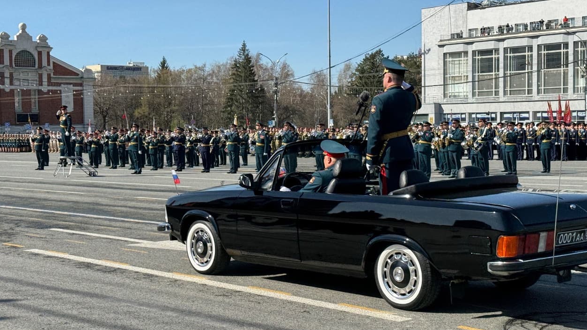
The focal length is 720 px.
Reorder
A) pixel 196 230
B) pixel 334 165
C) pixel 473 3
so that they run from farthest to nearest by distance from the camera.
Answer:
pixel 473 3, pixel 196 230, pixel 334 165

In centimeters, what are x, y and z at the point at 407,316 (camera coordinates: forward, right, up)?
(583, 92, -123)

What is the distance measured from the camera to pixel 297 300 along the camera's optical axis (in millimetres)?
6509

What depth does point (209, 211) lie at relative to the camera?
7513 mm

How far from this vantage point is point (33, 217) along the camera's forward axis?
13.3 meters

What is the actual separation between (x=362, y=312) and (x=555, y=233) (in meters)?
1.67

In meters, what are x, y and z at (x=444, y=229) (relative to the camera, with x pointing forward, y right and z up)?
(5.53, 1.16, -0.50)

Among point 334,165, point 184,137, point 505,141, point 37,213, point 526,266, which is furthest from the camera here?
point 184,137

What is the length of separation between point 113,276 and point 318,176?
2.58 m

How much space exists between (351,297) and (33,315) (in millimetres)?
2747

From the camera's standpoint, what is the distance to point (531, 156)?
115 ft

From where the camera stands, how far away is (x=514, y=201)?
5.63 meters

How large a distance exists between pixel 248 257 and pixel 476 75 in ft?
216

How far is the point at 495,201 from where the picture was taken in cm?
563

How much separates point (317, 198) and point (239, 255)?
125cm

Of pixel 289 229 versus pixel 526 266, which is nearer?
pixel 526 266

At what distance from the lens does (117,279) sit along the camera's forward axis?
753cm

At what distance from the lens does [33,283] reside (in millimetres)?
7386

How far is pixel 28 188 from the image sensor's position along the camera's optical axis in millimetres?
21013

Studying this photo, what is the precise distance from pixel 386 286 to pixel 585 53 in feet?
200

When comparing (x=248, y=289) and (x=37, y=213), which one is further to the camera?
(x=37, y=213)

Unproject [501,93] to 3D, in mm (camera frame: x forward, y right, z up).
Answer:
(68667, 19857, 6835)

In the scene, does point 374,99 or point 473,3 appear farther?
point 473,3
